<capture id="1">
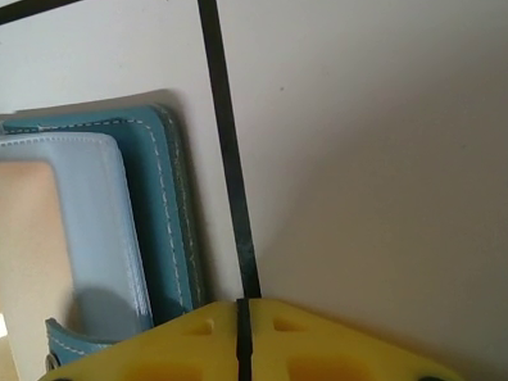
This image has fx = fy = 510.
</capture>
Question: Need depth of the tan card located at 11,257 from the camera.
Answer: approximately 12.2 cm

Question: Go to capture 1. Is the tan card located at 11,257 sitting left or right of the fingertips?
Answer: left

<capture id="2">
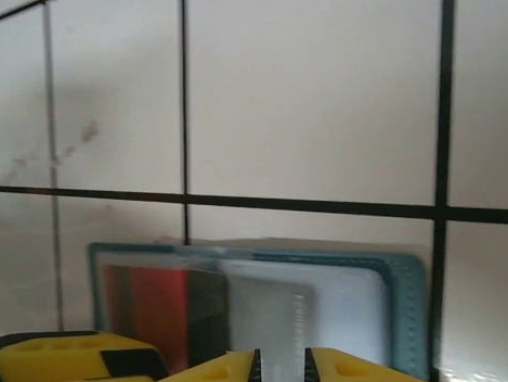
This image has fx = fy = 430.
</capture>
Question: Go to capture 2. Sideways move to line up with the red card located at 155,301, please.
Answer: left: 5.1 cm

